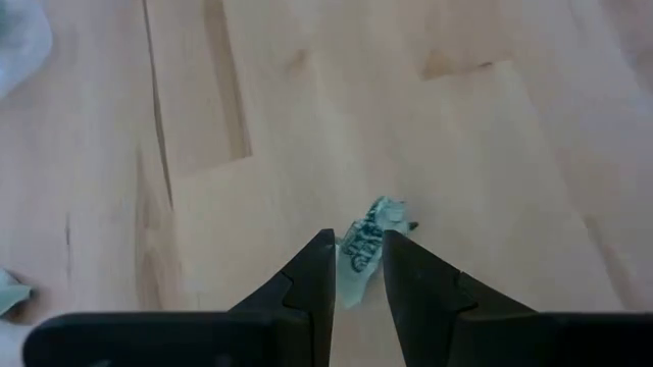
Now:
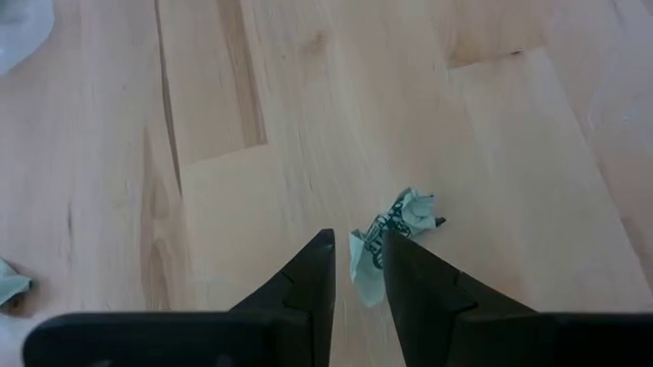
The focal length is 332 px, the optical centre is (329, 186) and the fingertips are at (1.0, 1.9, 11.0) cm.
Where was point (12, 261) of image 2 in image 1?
[14, 271]
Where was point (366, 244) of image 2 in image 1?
[343, 249]
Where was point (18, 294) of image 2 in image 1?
[20, 302]
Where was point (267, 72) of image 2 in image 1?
[253, 89]
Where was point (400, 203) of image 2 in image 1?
[374, 209]
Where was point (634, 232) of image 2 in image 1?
[598, 236]
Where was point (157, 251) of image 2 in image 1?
[150, 260]
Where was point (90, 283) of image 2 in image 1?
[89, 292]
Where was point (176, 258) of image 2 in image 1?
[168, 267]
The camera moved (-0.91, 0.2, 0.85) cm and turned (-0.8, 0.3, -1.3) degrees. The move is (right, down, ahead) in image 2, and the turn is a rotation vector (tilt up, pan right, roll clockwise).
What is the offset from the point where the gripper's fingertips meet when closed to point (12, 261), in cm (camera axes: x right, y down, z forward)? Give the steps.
Match in image 1: (14, 271)
Lens distortion: small
Corrected for the turn = (14, 271) rotated by (0.8, -0.3, 1.3) degrees = (10, 259)
Shift in x = 10 - 12 = -2 px, too small to triangulate
Depth by eye ≈ 15.1 cm
Right of the camera ≈ -14.6 cm
Down from the camera ≈ 3.5 cm
Offset = (right, down, depth) - fingertips = (-14.6, 3.5, 15.1) - (1.0, 1.9, 11.0) = (-15.6, 1.6, 4.1) cm
Is that point where the fingertips would close? no
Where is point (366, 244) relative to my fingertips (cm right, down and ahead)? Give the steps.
Match in image 1: (343, 249)
Lens distortion: small
Corrected for the turn = (343, 249) rotated by (0.8, -0.3, 1.3) degrees = (340, 244)
Shift in x = 340 - 366 = -26 px
Pixels from centre = 340 - 329 = 11 px
Depth = (focal length · move right - pixels from centre · move ahead) / shift = (332 · (-0.91) - 11 · 0.85) / (-26) = (-302.12 - 9.35) / (-26) = -311.47 / (-26) = 12.0 cm
Right of the camera = (x - centre x) · depth / focal length = (366 - 329) · 12.0 / 332 = 1.3 cm
Down from the camera = (y - centre y) · depth / focal length = (244 - 186) · 12.0 / 332 = 2.1 cm
Offset = (right, down, depth) - fingertips = (1.3, 2.1, 12.0) - (1.0, 1.9, 11.0) = (0.3, 0.2, 1.0) cm
Is that point where the fingertips would close? maybe
